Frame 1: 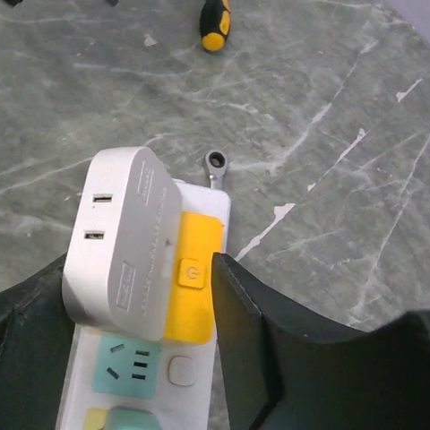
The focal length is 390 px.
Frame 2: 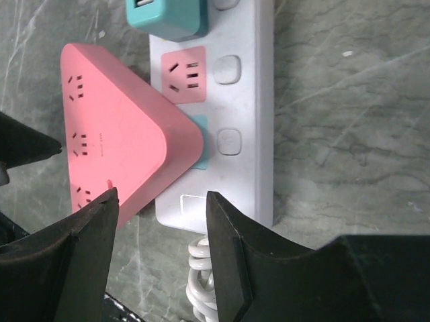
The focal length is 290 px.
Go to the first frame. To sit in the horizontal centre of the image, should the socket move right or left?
Right.

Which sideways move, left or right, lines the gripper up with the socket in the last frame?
Left.

